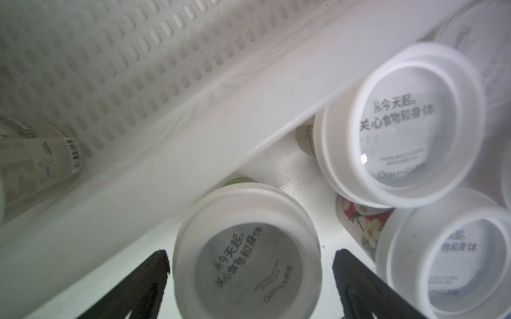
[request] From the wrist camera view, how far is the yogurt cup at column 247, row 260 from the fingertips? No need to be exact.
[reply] Distance is 0.01 m.
